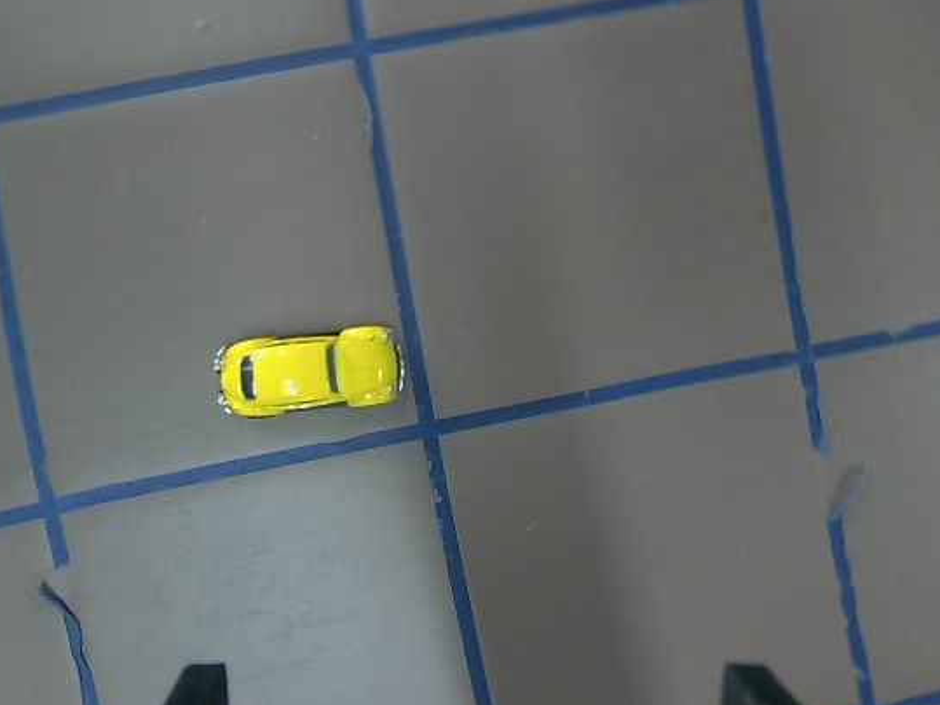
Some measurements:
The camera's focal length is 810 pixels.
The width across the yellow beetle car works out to 4.0 cm.
